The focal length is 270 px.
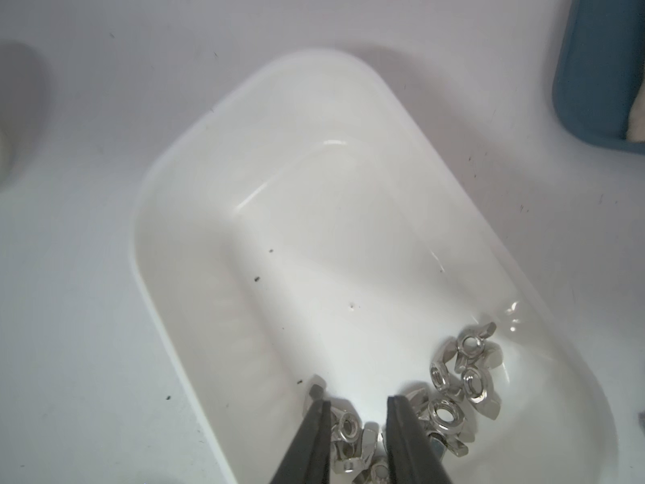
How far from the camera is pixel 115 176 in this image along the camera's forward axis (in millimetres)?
228

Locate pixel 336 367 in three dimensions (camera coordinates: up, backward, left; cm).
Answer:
(-7.9, -18.2, -0.9)

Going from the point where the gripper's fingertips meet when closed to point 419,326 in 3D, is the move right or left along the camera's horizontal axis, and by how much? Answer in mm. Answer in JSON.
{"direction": "right", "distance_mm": 56}

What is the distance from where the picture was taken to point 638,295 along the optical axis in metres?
0.15

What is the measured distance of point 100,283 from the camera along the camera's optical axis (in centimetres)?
22.2

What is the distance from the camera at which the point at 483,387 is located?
0.529 ft

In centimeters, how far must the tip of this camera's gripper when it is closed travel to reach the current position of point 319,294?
9.8

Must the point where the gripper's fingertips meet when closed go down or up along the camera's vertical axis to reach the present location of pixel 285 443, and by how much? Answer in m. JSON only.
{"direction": "down", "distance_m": 0.069}

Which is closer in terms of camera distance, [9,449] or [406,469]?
[406,469]

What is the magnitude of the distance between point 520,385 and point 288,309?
15.0 cm

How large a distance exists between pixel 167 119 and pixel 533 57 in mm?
271

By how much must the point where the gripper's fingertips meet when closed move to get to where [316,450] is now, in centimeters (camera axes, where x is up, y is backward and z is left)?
(0.6, 2.8, 0.9)

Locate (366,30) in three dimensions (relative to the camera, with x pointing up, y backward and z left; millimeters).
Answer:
(144, -201, -32)

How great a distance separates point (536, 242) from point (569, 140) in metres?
0.07

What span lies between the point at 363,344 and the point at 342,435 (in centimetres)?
5.7

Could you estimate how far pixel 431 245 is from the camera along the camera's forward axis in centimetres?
17.7

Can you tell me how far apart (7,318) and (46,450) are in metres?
0.11

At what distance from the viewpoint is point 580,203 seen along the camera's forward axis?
166 millimetres

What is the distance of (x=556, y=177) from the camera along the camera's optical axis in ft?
0.56

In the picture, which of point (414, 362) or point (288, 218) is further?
point (288, 218)

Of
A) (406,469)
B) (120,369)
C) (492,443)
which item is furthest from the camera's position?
(120,369)

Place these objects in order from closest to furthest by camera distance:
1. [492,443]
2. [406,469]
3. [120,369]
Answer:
[406,469] < [492,443] < [120,369]

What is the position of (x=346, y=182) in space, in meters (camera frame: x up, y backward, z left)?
(0.039, -0.192, -0.018)

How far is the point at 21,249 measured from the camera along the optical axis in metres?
0.24

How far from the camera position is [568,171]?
0.17 metres

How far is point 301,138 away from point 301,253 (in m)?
0.08
